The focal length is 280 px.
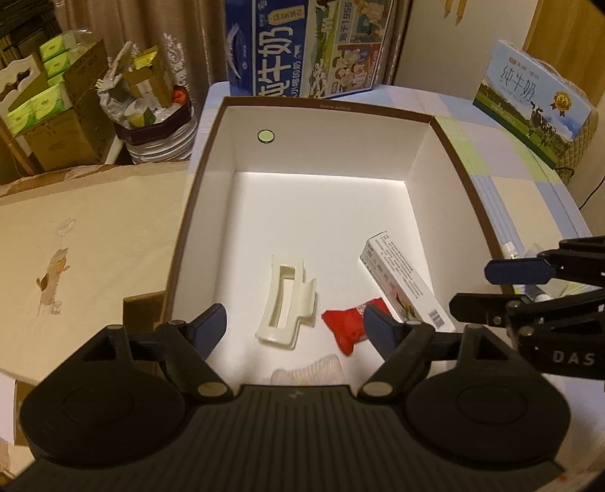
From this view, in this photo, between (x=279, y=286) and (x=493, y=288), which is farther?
(x=279, y=286)

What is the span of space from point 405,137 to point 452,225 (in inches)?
4.93

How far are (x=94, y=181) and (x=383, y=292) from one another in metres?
0.893

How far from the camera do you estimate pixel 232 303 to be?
0.882ft

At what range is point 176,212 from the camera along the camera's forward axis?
0.671m

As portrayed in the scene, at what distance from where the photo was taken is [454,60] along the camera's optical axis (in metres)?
0.763

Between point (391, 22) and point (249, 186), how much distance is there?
4.114 ft

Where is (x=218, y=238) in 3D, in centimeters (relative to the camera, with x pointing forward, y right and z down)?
(28.6, -8.1, -0.1)

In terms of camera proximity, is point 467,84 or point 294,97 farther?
point 467,84

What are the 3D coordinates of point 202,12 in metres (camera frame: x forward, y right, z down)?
(0.947, -0.439, -1.066)

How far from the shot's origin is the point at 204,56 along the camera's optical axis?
1184 mm

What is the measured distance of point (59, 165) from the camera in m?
0.732

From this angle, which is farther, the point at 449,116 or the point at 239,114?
the point at 449,116

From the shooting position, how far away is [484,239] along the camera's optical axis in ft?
0.660

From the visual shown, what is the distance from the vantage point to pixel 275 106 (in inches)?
11.00

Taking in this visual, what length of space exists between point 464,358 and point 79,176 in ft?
3.488

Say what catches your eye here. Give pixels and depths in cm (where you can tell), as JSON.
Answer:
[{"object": "brown-rimmed white box", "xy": [321, 104], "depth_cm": 27.9}, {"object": "white cloth", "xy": [314, 369]}, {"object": "red snack packet", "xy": [346, 326], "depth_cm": 24.5}, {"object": "long white carton", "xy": [407, 282], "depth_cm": 24.9}]

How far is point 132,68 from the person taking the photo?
69.6 cm
